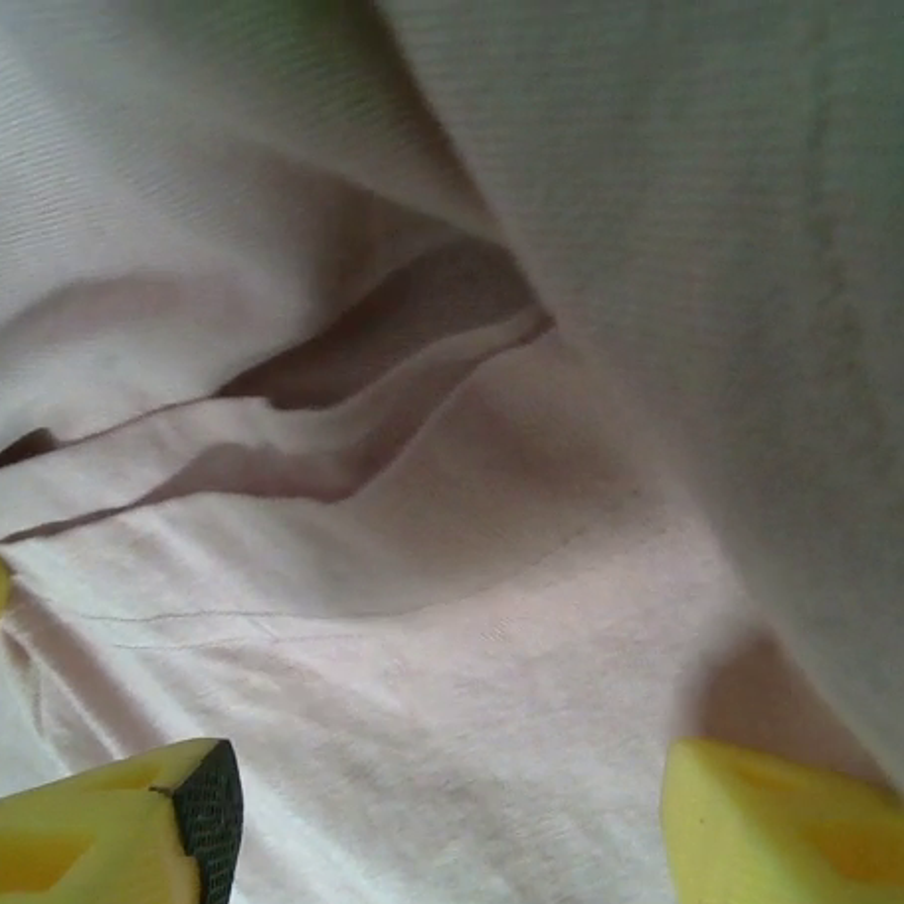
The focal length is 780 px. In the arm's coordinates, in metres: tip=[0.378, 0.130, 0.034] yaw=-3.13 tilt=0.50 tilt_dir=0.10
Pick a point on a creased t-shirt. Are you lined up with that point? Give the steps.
Creased t-shirt: at (323, 317)
Where the gripper would land: (518, 675)
Offset right in the image ≈ -0.025 m
Offset up in the image ≈ 0.049 m
Image right, in the arm's axes = (cos(yaw), sin(yaw)) = (cos(-3.13), sin(-3.13)) = (-1.000, -0.012)
Image up, in the arm's axes = (-sin(yaw), cos(yaw)) = (0.012, -1.000)
Move = offset right * image right + offset up * image up = -0.025 * (-1.000, -0.012) + 0.049 * (0.012, -1.000) = (0.026, -0.049) m
Target = tip + move = (0.378, 0.130) + (0.026, -0.049) = (0.404, 0.081) m
Length of the move = sqrt(0.026^2 + (-0.049)^2) = 0.055 m
Lined up (within 0.02 m)? 0.055 >= 0.02, so no
